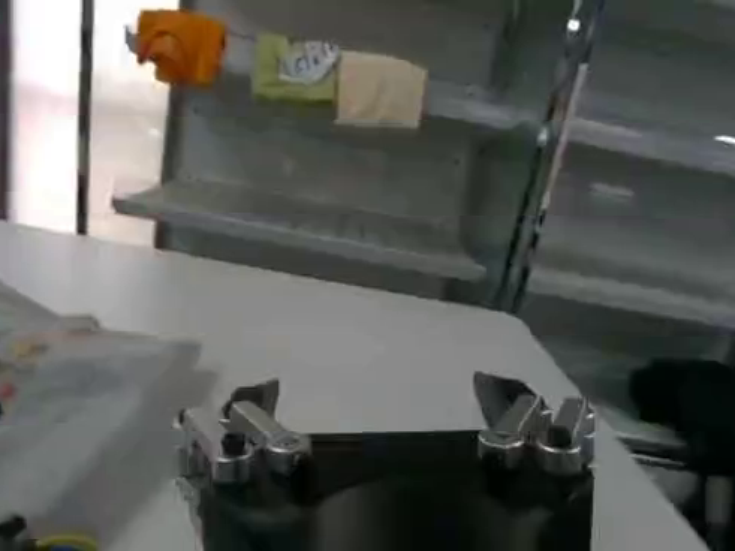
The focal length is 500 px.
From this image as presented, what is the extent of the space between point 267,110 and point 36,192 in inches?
37.70

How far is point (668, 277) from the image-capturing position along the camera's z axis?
5.055 ft

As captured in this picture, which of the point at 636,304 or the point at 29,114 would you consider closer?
the point at 636,304

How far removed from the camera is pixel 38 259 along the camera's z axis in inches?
21.18

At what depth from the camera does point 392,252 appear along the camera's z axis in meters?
1.18

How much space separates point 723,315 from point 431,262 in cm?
78.9

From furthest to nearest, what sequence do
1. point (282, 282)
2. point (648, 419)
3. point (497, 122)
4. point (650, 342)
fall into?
point (650, 342) → point (648, 419) → point (497, 122) → point (282, 282)

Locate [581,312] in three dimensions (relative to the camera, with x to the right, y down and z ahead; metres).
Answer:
(0.667, 0.115, 1.540)

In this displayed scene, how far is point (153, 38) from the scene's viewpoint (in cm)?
106.3

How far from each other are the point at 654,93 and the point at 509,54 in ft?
1.47

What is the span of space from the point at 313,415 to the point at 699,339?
5.439 feet

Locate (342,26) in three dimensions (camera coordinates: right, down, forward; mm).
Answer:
(-73, -711, 1426)

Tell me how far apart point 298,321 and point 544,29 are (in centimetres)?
121.9

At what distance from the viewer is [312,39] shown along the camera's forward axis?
1436 millimetres

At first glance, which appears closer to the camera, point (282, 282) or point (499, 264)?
point (282, 282)

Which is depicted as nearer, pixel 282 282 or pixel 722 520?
pixel 282 282

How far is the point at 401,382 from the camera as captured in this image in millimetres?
432

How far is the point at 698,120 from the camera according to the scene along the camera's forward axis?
1.46 metres

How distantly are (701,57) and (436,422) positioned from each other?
5.079 ft

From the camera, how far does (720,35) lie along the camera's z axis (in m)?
1.30

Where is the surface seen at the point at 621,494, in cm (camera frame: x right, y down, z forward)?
(17.4, 15.0, 33.2)

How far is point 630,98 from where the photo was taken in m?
1.44

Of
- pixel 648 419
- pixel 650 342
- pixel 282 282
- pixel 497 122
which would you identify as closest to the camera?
pixel 282 282
